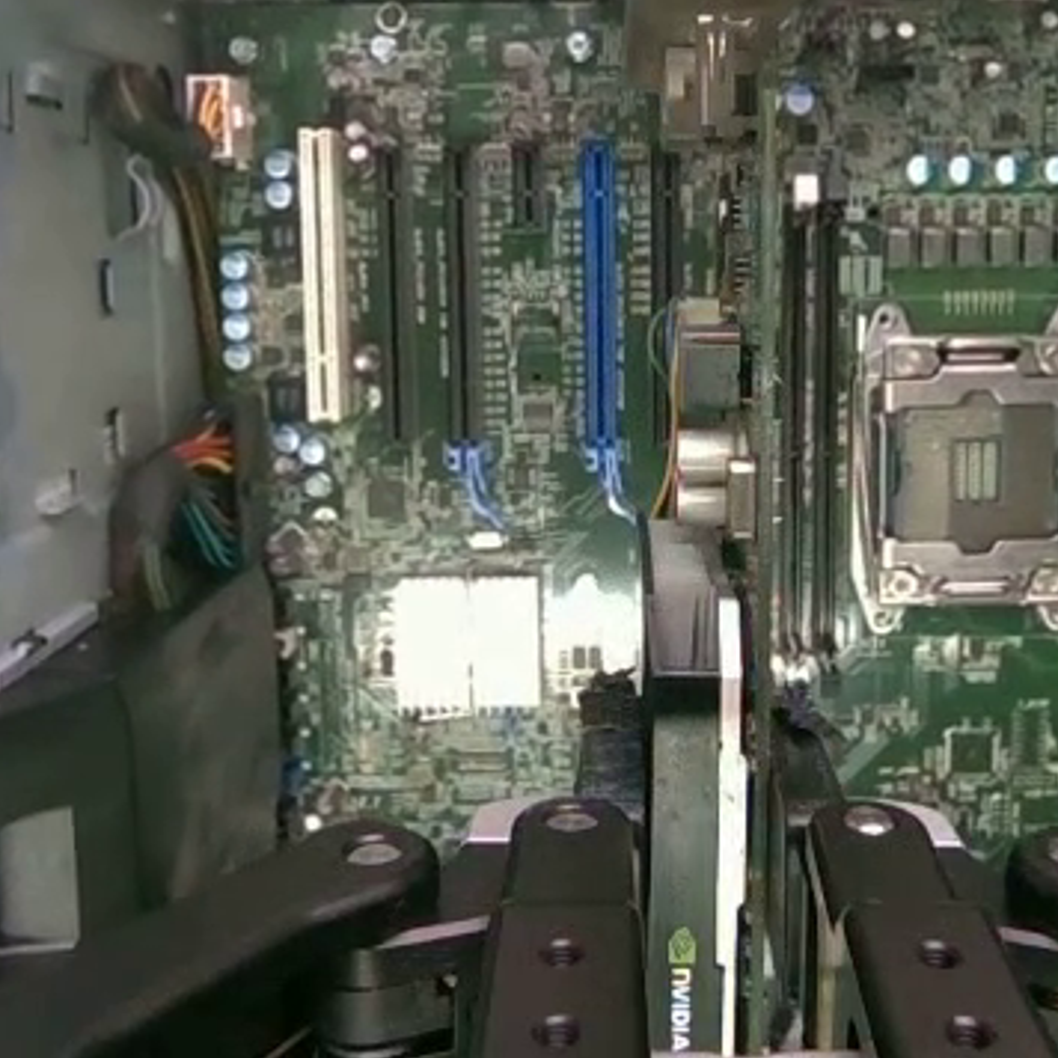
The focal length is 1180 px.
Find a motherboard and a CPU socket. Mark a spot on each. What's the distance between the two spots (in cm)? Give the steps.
Motherboard: at (946, 292), depth ≈ 35.6 cm
CPU socket: at (973, 426), depth ≈ 35.9 cm
Gap across the image ≈ 4.2 cm
Depth gap = 35.9 - 35.6 = 0.3 cm
Distance = √(gap across the image² + depth gap²) = √(4.2² + 0.3²) = 4.2 cm
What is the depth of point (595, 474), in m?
0.357
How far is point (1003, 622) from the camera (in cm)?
36.7
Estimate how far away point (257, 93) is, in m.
0.348
